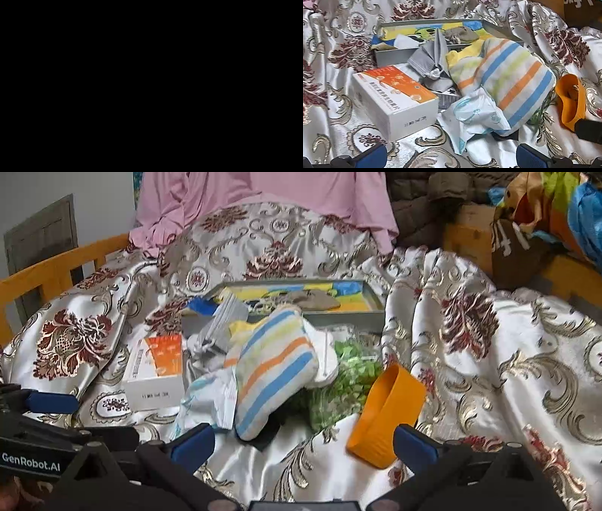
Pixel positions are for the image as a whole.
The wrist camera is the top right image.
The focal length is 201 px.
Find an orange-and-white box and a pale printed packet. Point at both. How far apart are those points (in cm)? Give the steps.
Orange-and-white box: pixel (396, 100), depth ≈ 24.1 cm
Pale printed packet: pixel (473, 119), depth ≈ 24.3 cm
Gap across the image ≈ 9.8 cm
Depth gap = 24.3 − 24.1 = 0.2 cm
Total distance = √(gap across the image² + depth gap²) = √(9.8² + 0.2²) = 9.8 cm
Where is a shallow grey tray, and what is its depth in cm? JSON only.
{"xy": [398, 53], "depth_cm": 38.3}
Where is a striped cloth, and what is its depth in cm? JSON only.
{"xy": [505, 78], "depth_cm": 26.2}
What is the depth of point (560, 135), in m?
0.266
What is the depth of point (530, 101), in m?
0.242
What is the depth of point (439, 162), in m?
0.205
